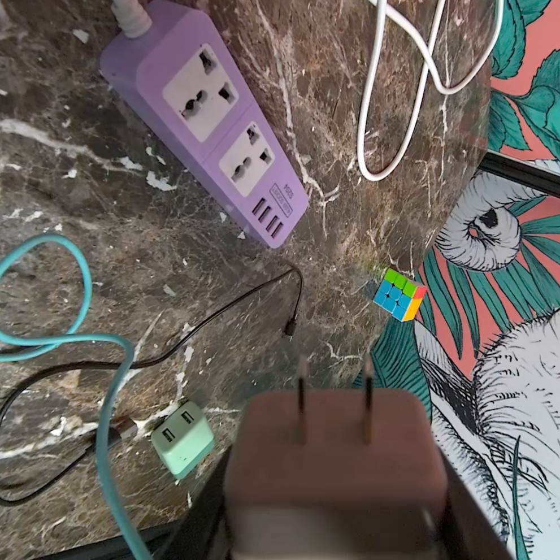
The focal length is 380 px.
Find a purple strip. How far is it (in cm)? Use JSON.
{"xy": [205, 124], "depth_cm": 20.2}
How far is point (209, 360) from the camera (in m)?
0.334
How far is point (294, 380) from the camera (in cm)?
48.8
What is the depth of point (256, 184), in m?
0.249
